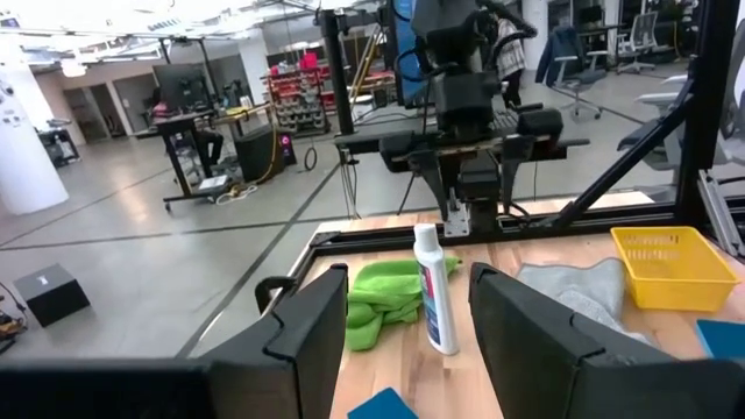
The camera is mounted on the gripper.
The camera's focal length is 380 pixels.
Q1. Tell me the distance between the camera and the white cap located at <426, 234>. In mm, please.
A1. 457

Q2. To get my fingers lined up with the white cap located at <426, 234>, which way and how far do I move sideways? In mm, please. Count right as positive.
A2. 50

